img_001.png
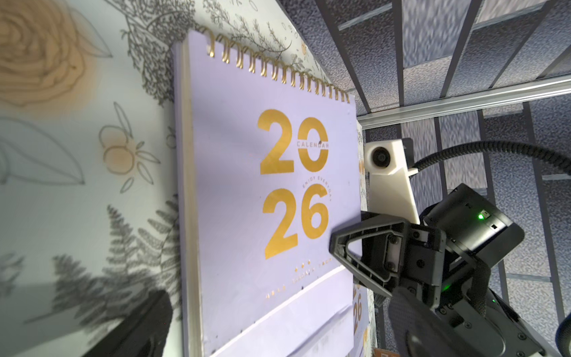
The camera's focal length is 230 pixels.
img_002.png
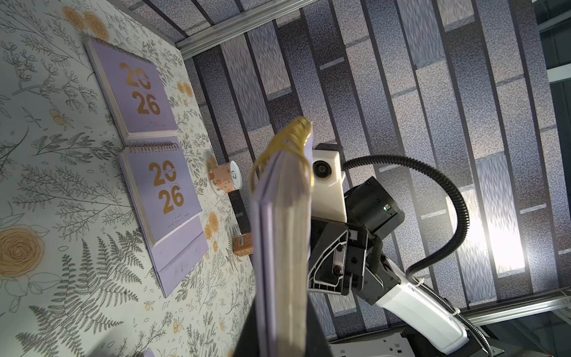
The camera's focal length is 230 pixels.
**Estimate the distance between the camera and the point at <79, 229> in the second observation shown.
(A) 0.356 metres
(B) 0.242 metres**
(B)

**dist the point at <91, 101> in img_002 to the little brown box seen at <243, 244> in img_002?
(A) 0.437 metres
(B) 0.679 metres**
(A)

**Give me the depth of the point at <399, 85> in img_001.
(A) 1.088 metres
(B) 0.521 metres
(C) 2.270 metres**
(B)

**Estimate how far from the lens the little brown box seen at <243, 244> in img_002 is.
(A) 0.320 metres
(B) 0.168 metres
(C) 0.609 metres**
(C)

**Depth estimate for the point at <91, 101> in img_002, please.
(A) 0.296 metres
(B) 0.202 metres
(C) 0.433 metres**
(A)

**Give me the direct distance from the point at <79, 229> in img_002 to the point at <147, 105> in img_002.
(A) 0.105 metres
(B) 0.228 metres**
(B)

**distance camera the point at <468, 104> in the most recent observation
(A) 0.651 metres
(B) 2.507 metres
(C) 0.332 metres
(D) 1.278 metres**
(A)

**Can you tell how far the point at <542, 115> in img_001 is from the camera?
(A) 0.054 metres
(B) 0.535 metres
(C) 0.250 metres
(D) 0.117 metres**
(B)

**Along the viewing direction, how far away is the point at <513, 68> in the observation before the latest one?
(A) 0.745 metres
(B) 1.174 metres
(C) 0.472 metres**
(C)

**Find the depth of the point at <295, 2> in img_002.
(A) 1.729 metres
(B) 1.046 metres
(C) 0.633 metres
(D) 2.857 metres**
(C)

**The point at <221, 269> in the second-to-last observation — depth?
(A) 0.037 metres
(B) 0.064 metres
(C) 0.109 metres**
(C)

